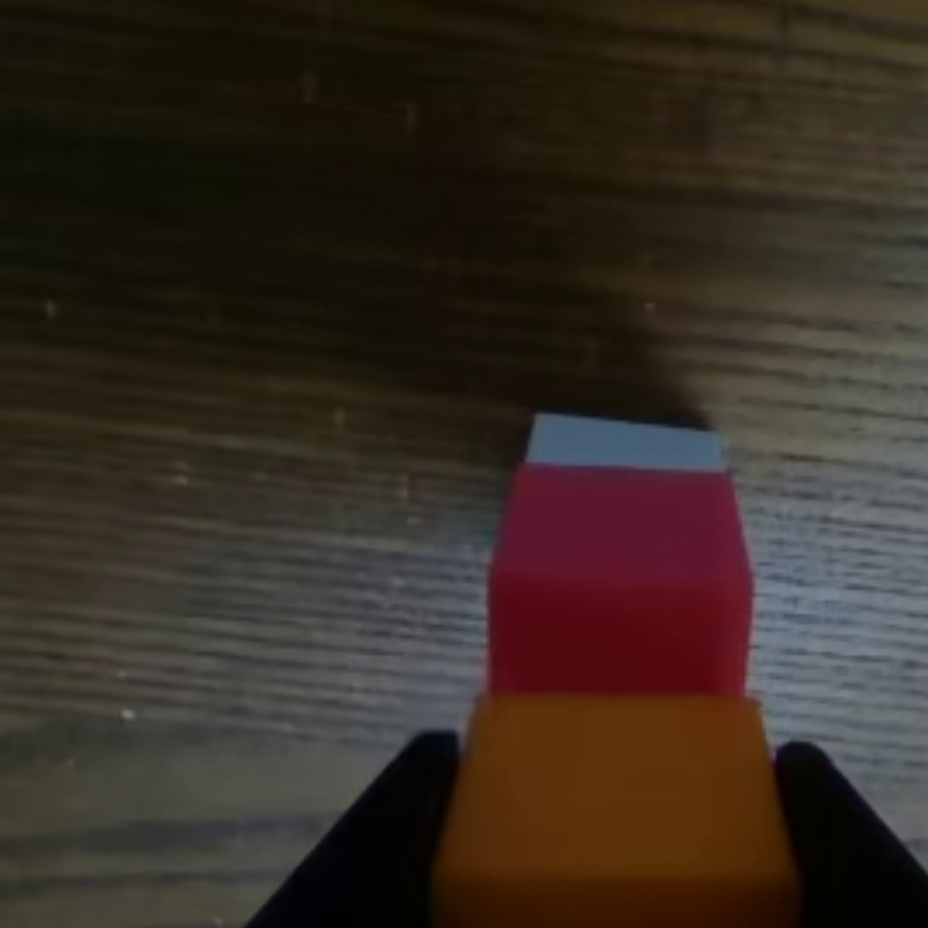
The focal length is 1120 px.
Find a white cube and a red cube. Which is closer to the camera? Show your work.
White cube: at (626, 446), depth ≈ 14.9 cm
Red cube: at (622, 591), depth ≈ 11.2 cm
Compare the depths: 11.2 < 14.9
Closer: red cube
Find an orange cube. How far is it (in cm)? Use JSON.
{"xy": [598, 857], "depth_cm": 8.0}
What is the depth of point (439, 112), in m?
0.145
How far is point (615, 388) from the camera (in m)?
0.156
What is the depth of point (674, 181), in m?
0.147
